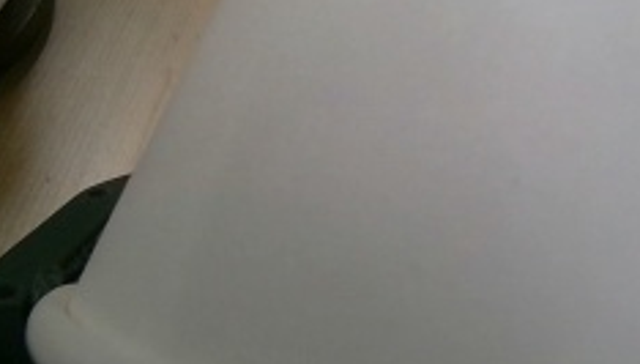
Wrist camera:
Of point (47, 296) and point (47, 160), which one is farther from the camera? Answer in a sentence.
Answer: Between point (47, 160) and point (47, 296), the greater distance from the camera belongs to point (47, 160).
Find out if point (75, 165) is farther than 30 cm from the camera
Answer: No
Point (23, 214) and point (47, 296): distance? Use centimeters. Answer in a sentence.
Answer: The distance of point (23, 214) from point (47, 296) is about 12.9 cm.
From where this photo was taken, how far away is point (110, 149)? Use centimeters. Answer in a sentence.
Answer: In camera coordinates, point (110, 149) has a depth of 19.6 cm.
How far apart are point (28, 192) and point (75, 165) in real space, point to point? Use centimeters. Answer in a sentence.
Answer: A straight line from point (28, 192) to point (75, 165) would be 1.5 cm long.
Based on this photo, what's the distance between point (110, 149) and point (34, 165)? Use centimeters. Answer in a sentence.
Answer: distance from point (110, 149) to point (34, 165) is roughly 2.2 cm
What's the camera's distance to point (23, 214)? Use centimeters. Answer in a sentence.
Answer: The estimated depth of point (23, 214) from the camera is 18.1 cm.
